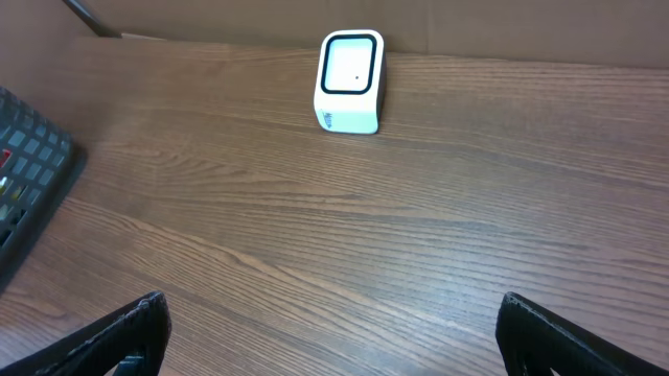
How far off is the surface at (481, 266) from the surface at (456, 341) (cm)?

8.6 centimeters

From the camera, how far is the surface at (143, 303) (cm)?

8.4 centimeters

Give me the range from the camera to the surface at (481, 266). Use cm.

38.4 centimeters

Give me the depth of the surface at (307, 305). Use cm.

41.7 centimeters

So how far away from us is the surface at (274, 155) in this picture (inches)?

20.8 inches

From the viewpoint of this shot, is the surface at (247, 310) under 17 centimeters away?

no

